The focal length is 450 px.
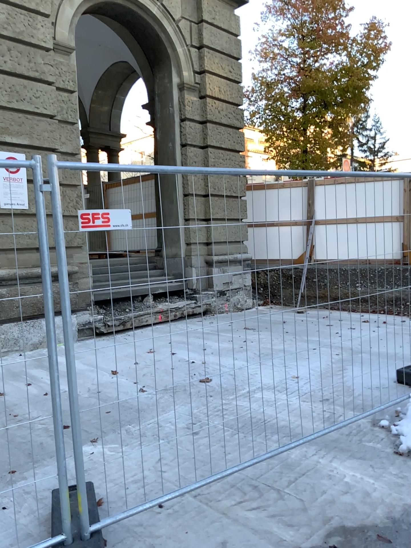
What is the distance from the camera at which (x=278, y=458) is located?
124 inches

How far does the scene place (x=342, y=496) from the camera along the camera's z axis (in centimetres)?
265

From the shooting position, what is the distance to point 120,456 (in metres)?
3.29

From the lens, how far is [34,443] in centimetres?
363

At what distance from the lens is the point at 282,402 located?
410cm

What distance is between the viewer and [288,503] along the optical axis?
2.62 meters

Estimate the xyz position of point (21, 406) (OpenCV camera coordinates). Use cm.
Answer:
(-177, 134, 438)

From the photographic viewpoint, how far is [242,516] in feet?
8.25

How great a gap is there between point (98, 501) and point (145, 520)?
388 millimetres

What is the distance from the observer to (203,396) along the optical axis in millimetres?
4324

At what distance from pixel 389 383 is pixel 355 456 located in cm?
138

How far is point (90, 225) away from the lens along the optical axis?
2.21 metres

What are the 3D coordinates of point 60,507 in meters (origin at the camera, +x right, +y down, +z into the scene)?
(-0.70, 1.15, 2.19)

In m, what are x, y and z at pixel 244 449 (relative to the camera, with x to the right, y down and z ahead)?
(0.29, 1.33, 3.32)
